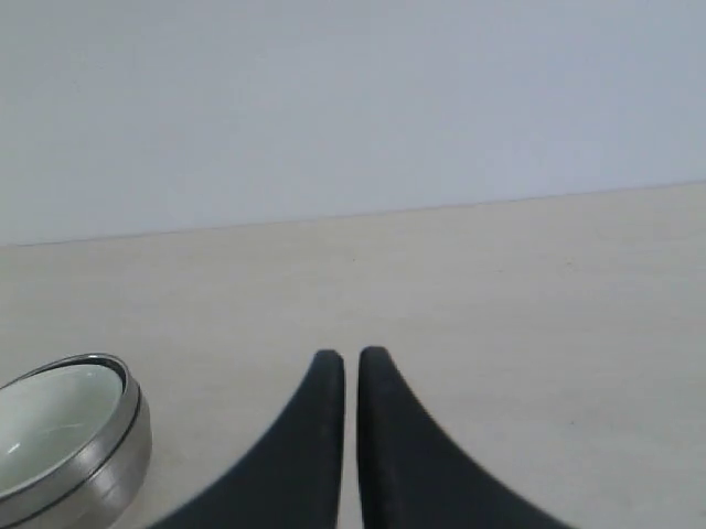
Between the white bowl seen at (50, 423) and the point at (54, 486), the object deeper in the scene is the white bowl seen at (50, 423).
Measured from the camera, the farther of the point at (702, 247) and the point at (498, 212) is the point at (498, 212).
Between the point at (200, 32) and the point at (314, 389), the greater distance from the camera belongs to the point at (200, 32).
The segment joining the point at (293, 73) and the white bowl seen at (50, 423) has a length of 439 mm.
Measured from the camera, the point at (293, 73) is 643 mm away.
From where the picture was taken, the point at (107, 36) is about 687 mm away.
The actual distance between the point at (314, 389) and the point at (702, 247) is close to 494 mm.
